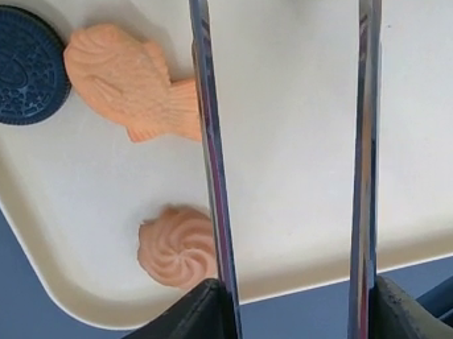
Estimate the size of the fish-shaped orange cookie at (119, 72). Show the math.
True size ≈ 6.2 cm
Edges: (71, 35), (200, 134)
Size in the image = √((200 - 71)² + (134 - 35)²) = 163 px
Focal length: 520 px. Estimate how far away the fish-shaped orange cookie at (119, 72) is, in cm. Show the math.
Depth = focal length × true size / size in the image = 520 × 6.2 / 163 = 19.8 cm
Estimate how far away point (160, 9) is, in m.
0.208
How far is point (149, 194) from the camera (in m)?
0.246
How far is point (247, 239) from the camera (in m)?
0.260
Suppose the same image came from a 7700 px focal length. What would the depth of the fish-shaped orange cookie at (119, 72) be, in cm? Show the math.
Depth = focal length × true size / size in the image = 7700 × 6.2 / 163 = 292.9 cm
